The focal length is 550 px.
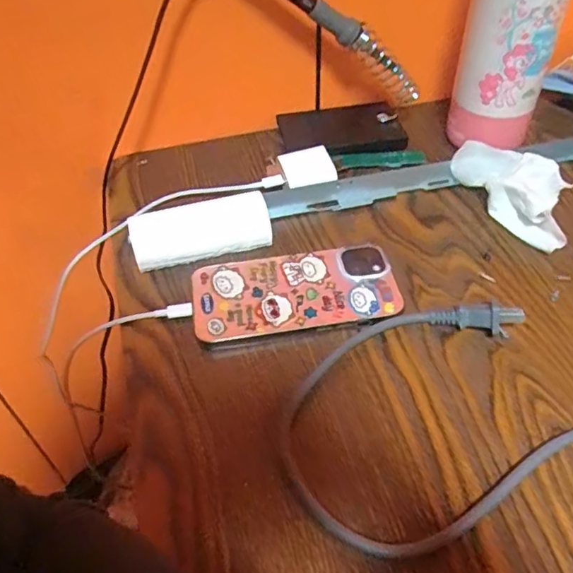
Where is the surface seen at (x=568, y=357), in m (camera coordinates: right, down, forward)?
(0.185, 0.047, 0.358)

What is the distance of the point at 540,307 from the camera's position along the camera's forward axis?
1.247ft

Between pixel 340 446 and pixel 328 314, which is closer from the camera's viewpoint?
pixel 340 446

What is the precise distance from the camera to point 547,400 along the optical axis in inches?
13.26

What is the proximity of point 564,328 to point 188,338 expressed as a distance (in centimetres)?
25.5

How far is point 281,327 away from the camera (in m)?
0.368

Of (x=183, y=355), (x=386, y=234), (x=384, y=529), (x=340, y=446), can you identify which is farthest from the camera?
(x=386, y=234)

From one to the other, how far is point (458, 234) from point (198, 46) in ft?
0.887

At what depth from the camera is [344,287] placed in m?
0.385

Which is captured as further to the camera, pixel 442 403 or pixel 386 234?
pixel 386 234

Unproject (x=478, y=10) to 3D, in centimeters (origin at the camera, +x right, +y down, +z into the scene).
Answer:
(15.4, -22.1, 43.8)

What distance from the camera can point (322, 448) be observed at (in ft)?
1.034

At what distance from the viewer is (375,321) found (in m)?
0.370

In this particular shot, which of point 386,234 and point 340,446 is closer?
point 340,446

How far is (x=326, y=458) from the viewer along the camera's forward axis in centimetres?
31.2

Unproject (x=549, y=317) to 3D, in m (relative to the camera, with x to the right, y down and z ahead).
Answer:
(0.180, 0.021, 0.375)

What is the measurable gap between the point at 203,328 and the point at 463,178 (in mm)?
255

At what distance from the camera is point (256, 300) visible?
379 millimetres

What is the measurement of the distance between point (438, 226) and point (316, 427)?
19.9 centimetres

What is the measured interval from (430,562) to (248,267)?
220mm

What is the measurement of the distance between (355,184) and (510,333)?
0.570 feet

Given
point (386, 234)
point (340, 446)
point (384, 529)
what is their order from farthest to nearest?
1. point (386, 234)
2. point (340, 446)
3. point (384, 529)

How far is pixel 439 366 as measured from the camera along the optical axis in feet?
1.157
